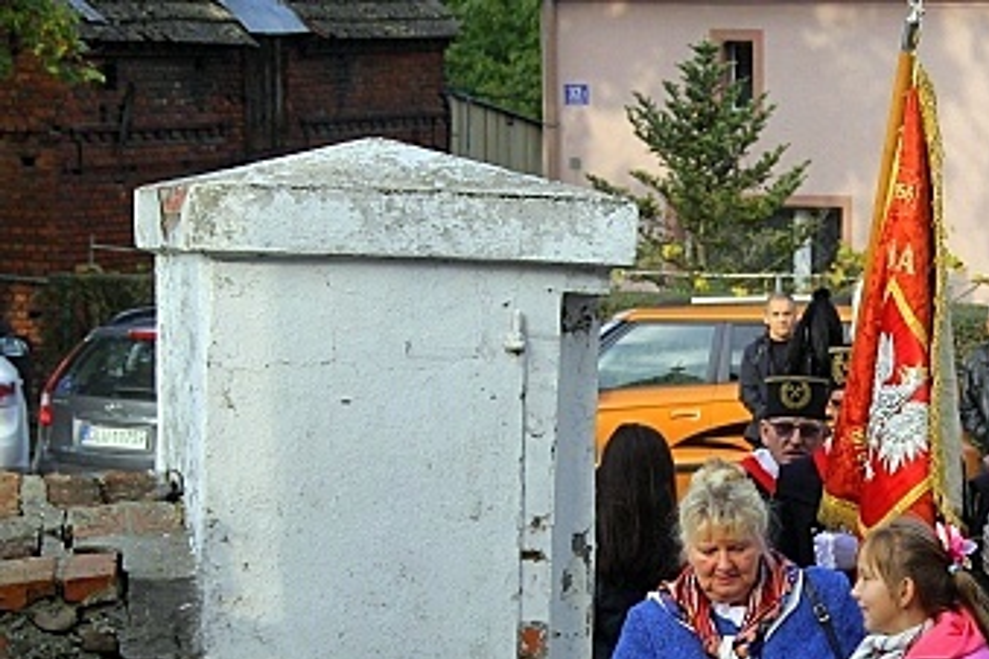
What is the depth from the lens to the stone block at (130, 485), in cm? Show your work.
Opposite edges: (98, 489), (159, 484)
Actual span across the view ~ 16.6 cm
Span in pixels = sqrt((159 - 98)**2 + (489 - 484)**2) = 61 px
Focal length ~ 4420 px
Depth = focal length * actual span / span in pixels = 4420 * 16.6 / 61 = 1202.8 cm
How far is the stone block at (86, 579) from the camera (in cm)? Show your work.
Opposite edges: (58, 578), (120, 578)
Actual span across the view ~ 15.5 cm
Span in pixels = 120 - 58 = 62 px
Depth = focal length * actual span / span in pixels = 4420 * 15.5 / 62 = 1105.0 cm
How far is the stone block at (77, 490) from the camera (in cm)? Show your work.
Opposite edges: (45, 490), (102, 490)
Actual span across the view ~ 15.6 cm
Span in pixels = 102 - 45 = 57 px
Depth = focal length * actual span / span in pixels = 4420 * 15.6 / 57 = 1209.7 cm
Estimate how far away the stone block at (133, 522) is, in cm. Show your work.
Opposite edges: (68, 525), (182, 517)
Actual span across the view ~ 29.7 cm
Span in pixels = sqrt((182 - 68)**2 + (525 - 517)**2) = 114 px
Depth = focal length * actual span / span in pixels = 4420 * 29.7 / 114 = 1151.5 cm
